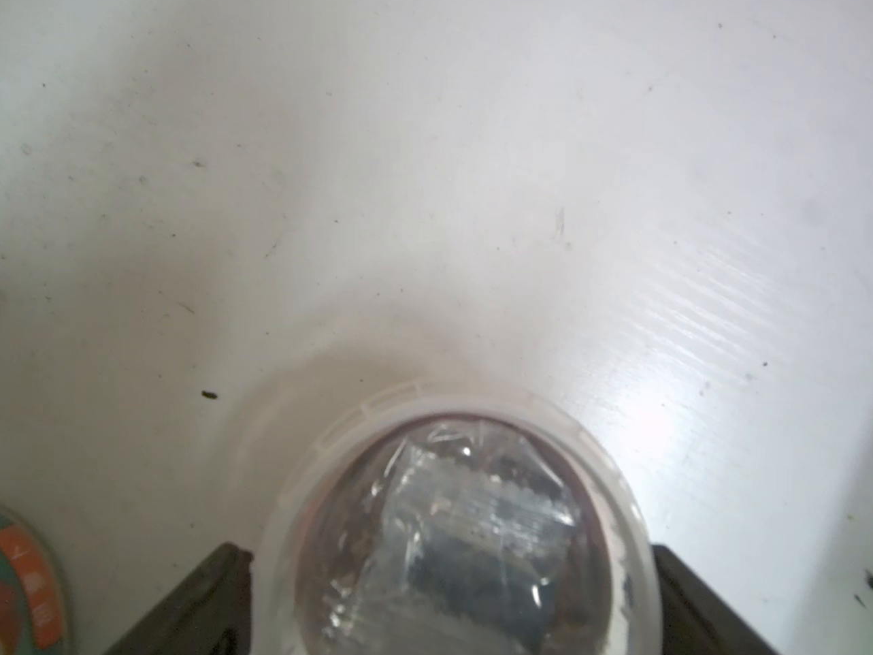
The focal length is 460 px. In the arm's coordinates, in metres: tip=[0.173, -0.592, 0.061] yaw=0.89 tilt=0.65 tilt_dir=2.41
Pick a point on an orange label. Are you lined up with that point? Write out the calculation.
Orange label: at (26, 559)
Going straight down, the gripper lands at: (438, 518)
Offset right in the image ≈ -0.112 m
Offset up in the image ≈ -0.007 m
Image right, in the arm's axes = (cos(yaw), sin(yaw)) = (cos(0.89), sin(0.89)) = (0.629, 0.777)
Image up, in the arm's axes = (-sin(yaw), cos(yaw)) = (-0.777, 0.629)
Move = offset right × image right + offset up × image up = -0.112 × (0.629, 0.777) + (-0.007) × (-0.777, 0.629) = (-0.065, -0.091) m
New position = tip + move = (0.173, -0.592) + (-0.065, -0.091) = (0.108, -0.683) m
Distance to move = √((-0.065)² + (-0.091)²) = 0.112 m
Lined up (within 0.02 m)? 0.112 ≥ 0.02, so no
